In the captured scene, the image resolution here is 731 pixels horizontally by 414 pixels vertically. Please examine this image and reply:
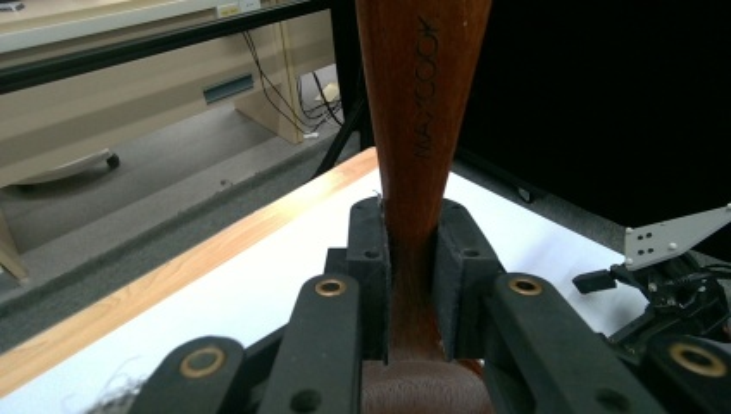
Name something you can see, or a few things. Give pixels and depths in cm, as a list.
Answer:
- wooden spoon [419, 121]: 6.9 cm

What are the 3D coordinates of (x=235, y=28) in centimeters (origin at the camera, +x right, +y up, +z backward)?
(-37.7, 51.7, -107.7)

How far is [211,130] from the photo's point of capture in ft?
6.619

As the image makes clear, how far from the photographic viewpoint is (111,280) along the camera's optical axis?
4.214 ft

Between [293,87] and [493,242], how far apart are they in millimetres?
1435

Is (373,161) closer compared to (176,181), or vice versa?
(373,161)

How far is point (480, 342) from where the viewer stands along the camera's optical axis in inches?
3.18

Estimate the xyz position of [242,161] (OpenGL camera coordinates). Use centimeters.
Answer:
(-59.4, 22.2, -179.9)

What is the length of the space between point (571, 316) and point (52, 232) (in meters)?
1.895

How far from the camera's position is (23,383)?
40.3cm

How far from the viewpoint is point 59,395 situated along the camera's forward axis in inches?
14.88

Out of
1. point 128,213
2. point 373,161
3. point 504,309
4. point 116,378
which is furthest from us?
point 128,213

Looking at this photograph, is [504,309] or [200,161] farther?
[200,161]

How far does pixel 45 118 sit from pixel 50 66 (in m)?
0.431

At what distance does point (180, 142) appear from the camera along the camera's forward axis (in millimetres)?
1935

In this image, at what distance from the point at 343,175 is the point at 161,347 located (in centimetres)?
38.0

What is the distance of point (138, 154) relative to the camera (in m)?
1.861

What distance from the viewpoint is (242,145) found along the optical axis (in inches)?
74.59
